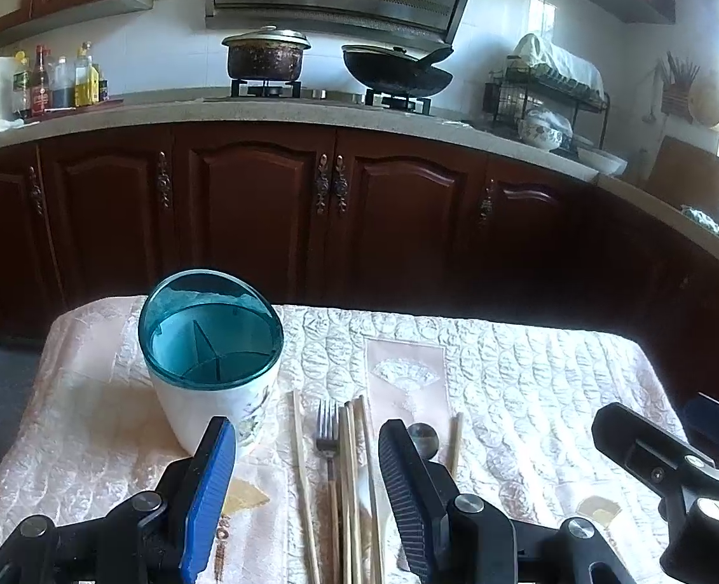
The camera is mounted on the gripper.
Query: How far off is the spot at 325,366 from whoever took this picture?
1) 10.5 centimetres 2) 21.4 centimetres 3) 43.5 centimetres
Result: 3
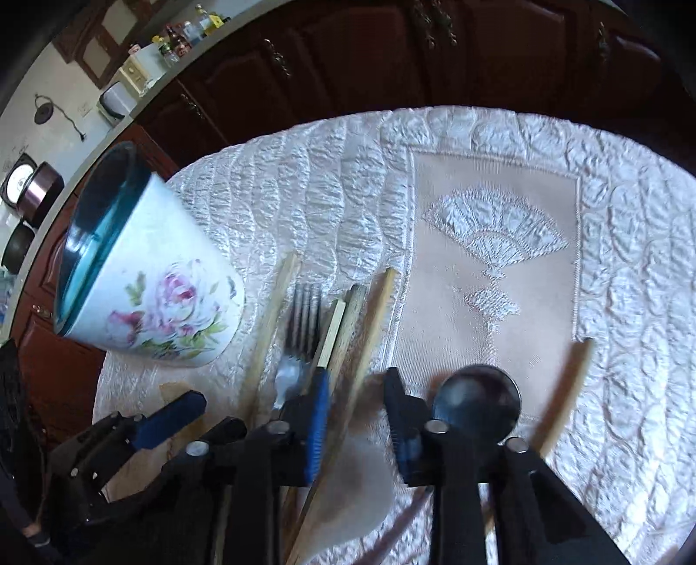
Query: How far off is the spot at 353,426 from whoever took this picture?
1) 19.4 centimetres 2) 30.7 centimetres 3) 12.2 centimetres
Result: 3
